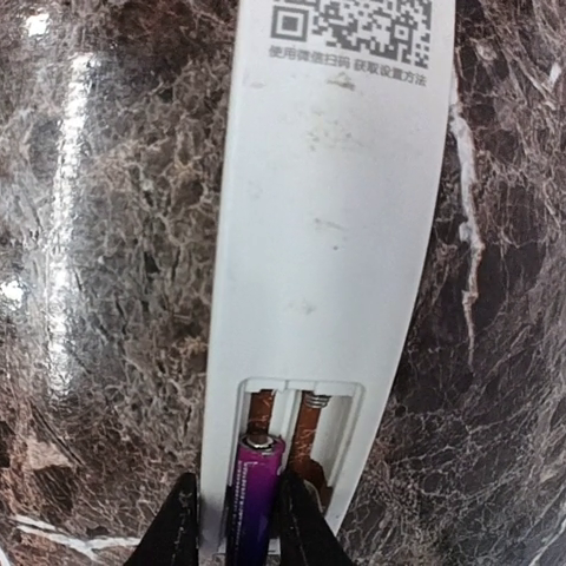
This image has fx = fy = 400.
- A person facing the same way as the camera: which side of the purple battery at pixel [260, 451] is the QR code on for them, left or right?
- right
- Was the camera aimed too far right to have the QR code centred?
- no
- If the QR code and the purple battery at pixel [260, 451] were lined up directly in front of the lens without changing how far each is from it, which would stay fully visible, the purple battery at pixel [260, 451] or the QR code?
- the QR code
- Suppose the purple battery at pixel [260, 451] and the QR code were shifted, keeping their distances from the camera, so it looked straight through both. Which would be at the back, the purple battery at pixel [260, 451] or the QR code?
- the purple battery
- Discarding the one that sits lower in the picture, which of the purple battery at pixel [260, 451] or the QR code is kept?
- the QR code
